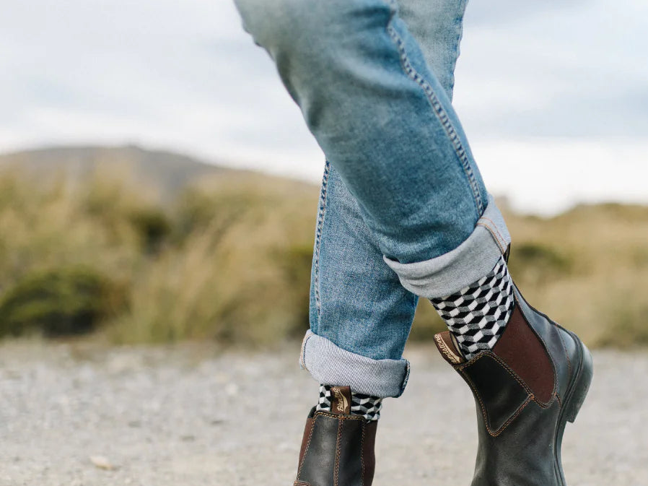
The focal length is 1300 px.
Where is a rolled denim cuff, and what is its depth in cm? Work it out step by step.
Pixel: (458, 260)
Edges: (407, 289), (507, 230)
Apparent size = sqrt((507 - 407)**2 + (289 - 230)**2) = 116 px
Actual size ~ 10.0 cm
Distance from the camera = focal length * actual size / apparent size = 1300 * 10.0 / 116 = 112.1 cm
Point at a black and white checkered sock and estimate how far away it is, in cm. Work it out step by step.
Pixel: (479, 311)
Edges: (457, 344), (507, 266)
Apparent size = sqrt((507 - 457)**2 + (344 - 266)**2) = 93 px
Actual size ~ 8.3 cm
Distance from the camera = focal length * actual size / apparent size = 1300 * 8.3 / 93 = 116.0 cm
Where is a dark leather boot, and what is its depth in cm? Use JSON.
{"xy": [519, 443], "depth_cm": 123.3}
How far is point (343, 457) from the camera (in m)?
1.209
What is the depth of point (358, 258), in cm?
118.4
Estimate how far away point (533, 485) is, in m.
1.239
